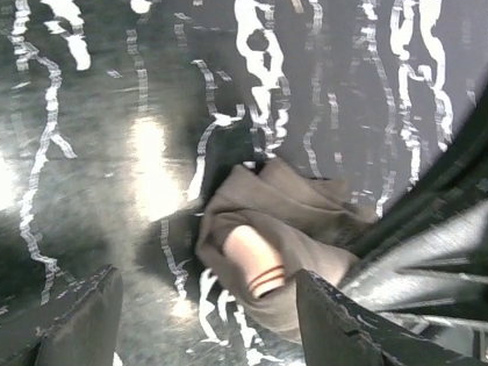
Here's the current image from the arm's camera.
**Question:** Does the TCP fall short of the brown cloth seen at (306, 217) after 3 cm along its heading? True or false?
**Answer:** True

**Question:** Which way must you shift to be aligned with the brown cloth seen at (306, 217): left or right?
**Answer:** right

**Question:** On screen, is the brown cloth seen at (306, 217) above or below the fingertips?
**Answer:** Above

